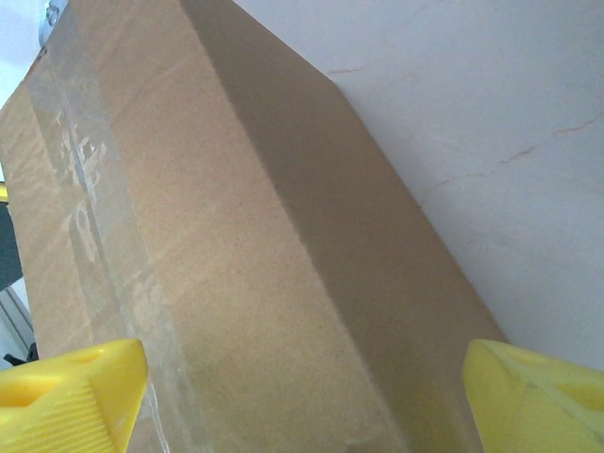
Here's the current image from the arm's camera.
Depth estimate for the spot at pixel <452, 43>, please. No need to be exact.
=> Approximately 0.23 m.
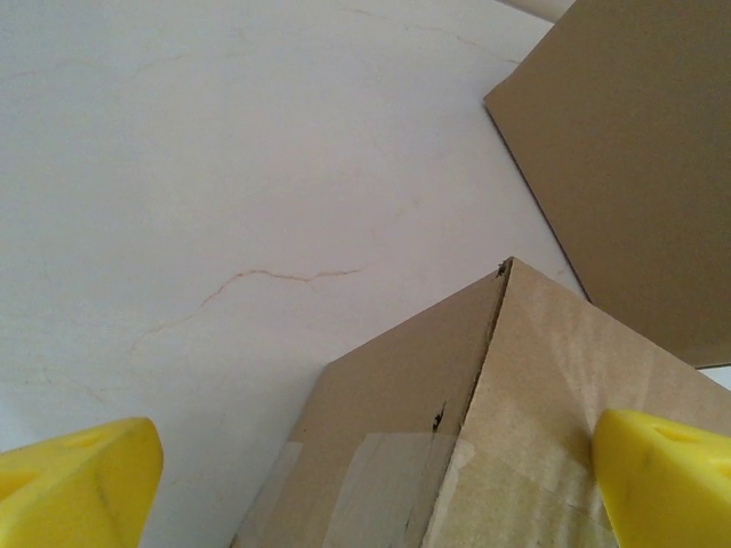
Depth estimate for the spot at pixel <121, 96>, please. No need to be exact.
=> Approximately 0.25 m.
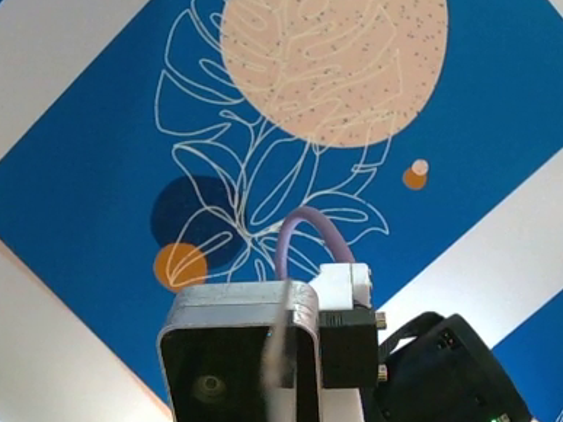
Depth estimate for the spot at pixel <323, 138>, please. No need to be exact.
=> Approximately 0.63 m.
